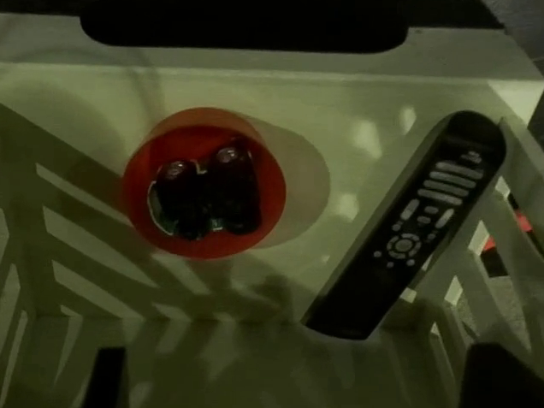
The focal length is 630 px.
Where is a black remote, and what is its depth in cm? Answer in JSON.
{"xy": [464, 150], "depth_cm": 44.5}
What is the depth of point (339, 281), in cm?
56.0
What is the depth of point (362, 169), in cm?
49.1
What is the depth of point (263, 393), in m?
0.564
